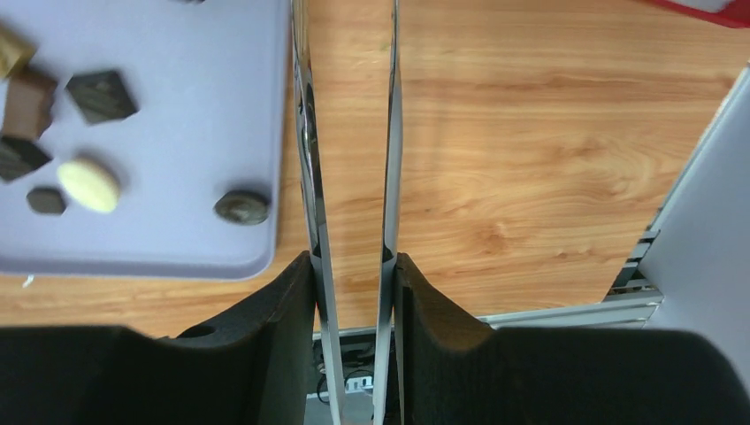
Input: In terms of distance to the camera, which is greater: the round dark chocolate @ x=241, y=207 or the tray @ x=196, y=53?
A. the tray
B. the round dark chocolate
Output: B. the round dark chocolate
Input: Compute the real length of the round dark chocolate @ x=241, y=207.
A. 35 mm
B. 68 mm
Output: A. 35 mm
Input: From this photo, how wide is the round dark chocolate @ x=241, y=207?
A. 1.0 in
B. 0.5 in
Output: A. 1.0 in
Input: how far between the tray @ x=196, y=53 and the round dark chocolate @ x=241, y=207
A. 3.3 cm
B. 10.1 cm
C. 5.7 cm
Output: B. 10.1 cm
